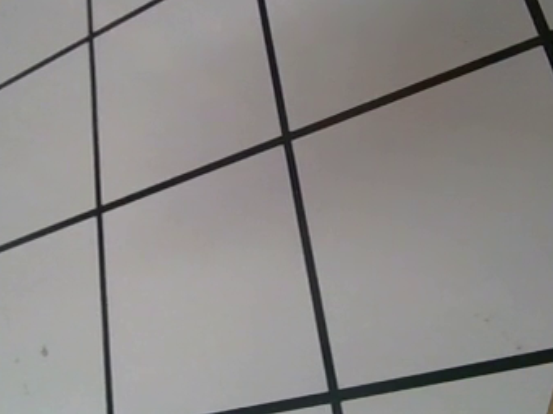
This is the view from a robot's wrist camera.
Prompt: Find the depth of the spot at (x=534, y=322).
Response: ~201 millimetres

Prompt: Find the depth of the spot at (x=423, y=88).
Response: ~238 millimetres

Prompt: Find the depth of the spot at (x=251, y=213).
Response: ~258 millimetres

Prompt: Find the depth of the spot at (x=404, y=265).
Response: ~224 millimetres

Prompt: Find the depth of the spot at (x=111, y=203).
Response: ~295 millimetres

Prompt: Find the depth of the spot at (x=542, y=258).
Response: ~204 millimetres

